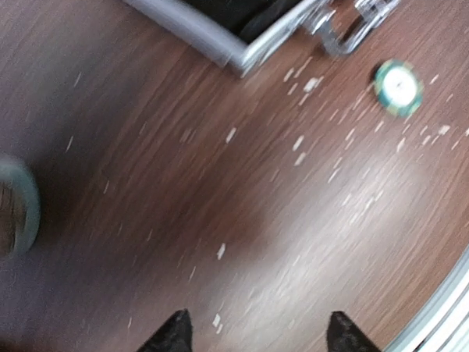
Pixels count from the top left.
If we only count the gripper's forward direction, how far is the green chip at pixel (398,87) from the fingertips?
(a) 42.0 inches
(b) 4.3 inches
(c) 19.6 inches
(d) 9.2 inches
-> b
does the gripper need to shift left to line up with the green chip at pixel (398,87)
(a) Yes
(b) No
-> b
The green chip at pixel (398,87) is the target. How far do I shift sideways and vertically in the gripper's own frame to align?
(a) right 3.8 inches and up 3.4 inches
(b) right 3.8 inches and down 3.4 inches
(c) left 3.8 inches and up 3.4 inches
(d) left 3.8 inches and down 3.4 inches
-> a
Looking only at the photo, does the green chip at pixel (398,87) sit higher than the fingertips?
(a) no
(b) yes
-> b
